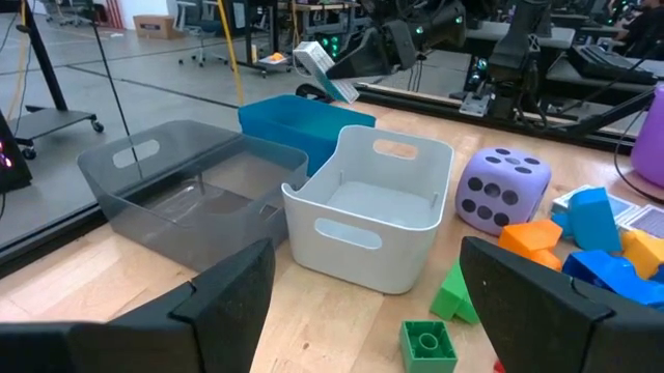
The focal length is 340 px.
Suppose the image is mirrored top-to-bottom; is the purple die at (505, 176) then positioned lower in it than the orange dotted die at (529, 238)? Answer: yes
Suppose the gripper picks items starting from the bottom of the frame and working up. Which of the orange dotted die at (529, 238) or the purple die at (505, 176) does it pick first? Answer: the orange dotted die
